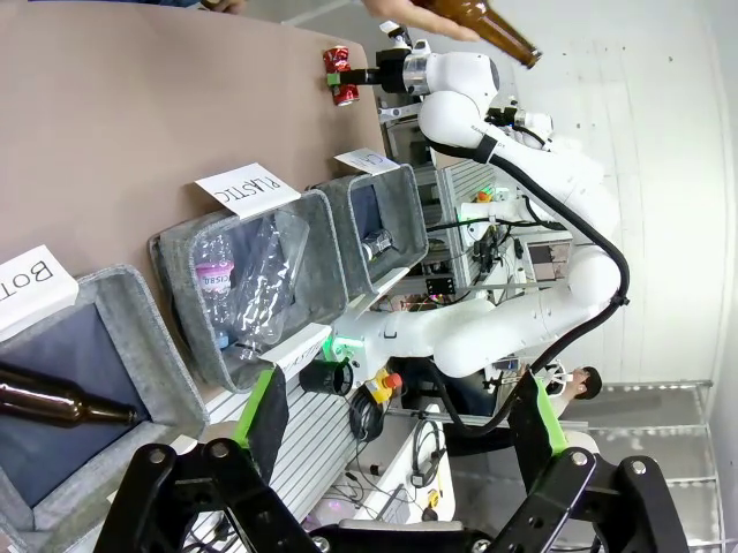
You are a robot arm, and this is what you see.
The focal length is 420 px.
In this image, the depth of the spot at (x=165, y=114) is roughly 0.509 metres.
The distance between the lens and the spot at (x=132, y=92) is 0.458 metres.
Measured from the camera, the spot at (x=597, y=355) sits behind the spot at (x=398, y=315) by 2.289 metres.
